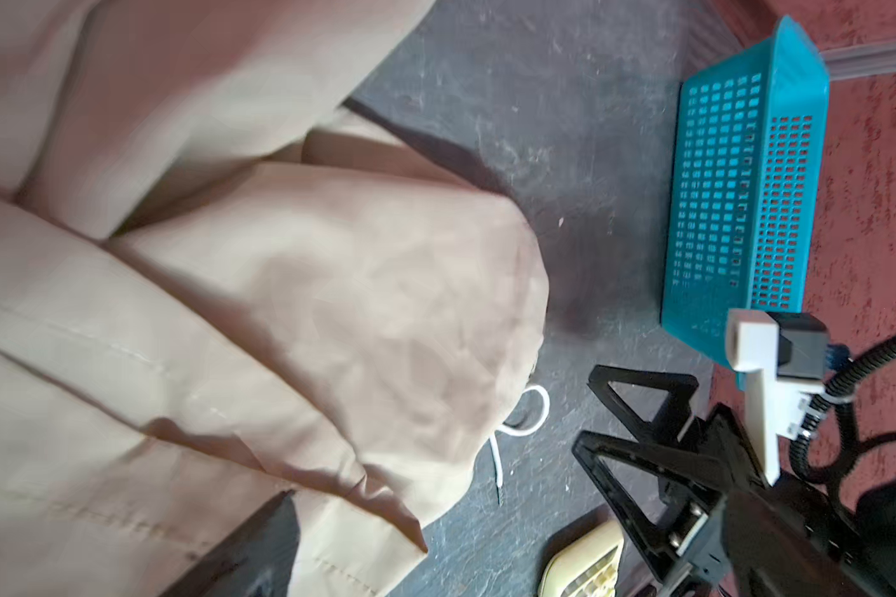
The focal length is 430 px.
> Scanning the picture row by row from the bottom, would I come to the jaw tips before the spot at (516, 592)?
no
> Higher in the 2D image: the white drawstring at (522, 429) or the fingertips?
the white drawstring at (522, 429)
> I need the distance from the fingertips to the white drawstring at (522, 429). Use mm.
278
